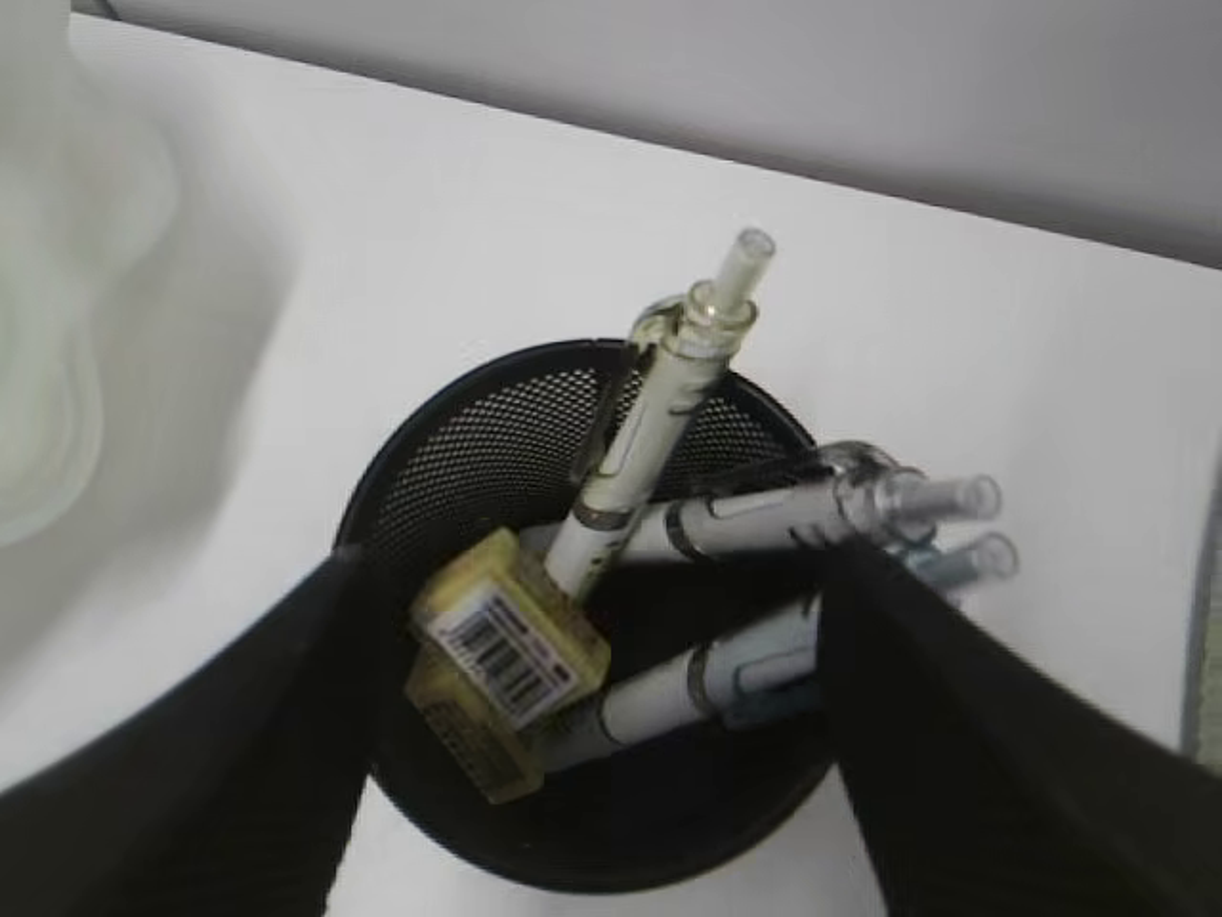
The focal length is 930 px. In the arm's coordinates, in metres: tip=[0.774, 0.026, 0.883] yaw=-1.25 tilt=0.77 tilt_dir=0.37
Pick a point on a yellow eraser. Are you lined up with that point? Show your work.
Yellow eraser: pixel (501, 633)
Going straight down, the gripper lands at: (614, 657)
Gap right in the image ≈ -0.020 m
Gap up in the image ≈ 0.004 m
Image right, in the arm's axes = (cos(yaw), sin(yaw)) = (cos(-1.25), sin(-1.25)) = (0.315, -0.949)
Image up, in the arm's axes = (-sin(yaw), cos(yaw)) = (0.949, 0.315)
Move = gap right × image right + gap up × image up = -0.020 × (0.315, -0.949) + 0.004 × (0.949, 0.315) = (-0.003, 0.020) m
Target = tip + move = (0.774, 0.026) + (-0.003, 0.020) = (0.771, 0.046) m
Distance to move = √((-0.003)² + 0.020²) = 0.02022 m
Lined up (within 0.02 m)? 0.02022 ≥ 0.02, so no
